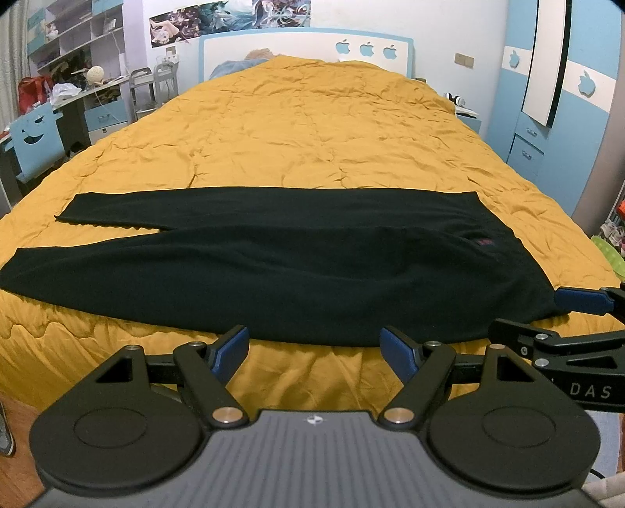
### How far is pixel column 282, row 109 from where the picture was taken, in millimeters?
1117 millimetres.

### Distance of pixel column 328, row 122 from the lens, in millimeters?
966 millimetres.

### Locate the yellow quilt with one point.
column 313, row 129

